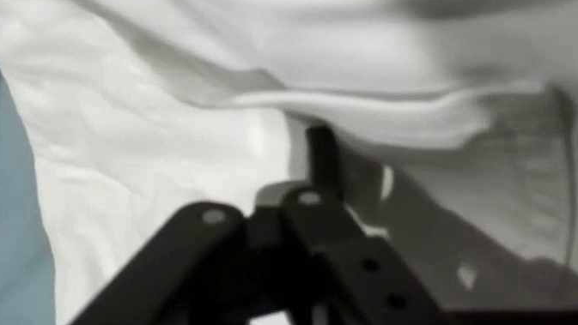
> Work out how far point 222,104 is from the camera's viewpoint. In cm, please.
18.0 cm
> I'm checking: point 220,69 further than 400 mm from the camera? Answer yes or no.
no
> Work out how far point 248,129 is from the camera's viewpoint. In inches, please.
7.0 in
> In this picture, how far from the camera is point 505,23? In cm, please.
12.1 cm
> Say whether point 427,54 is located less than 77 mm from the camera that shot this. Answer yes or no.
no
